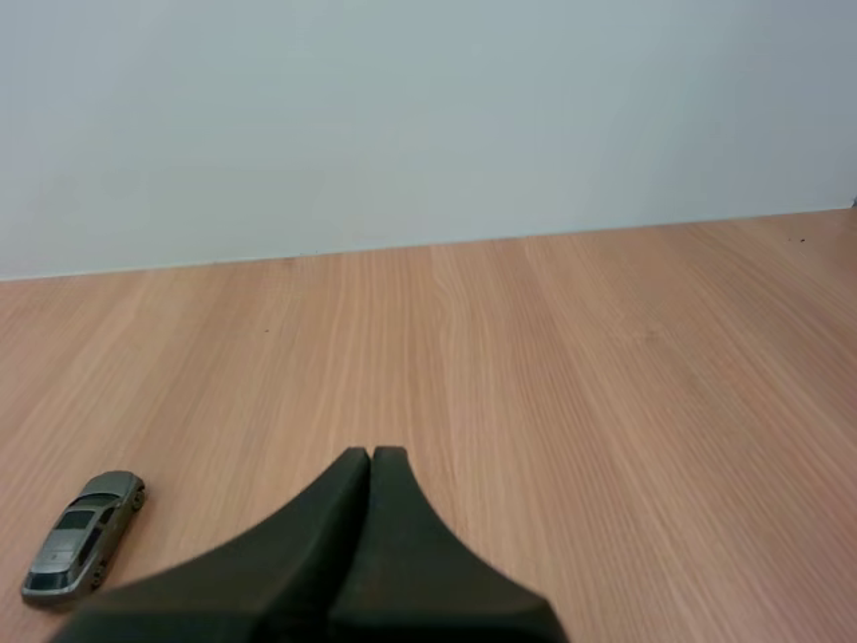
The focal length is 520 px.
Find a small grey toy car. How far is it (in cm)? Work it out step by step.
Pixel: (70, 565)
Endpoints: (54, 524), (111, 555)
Apparent size = √((111 − 54)² + (555 − 524)²) = 65 px
Real size ≈ 2.8 cm
Depth = focal length × real size ÷ apparent size = 520 × 2.8 ÷ 65 = 22.4 cm
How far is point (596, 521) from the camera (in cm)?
24.1
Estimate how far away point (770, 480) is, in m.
0.254
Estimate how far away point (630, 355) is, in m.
0.338
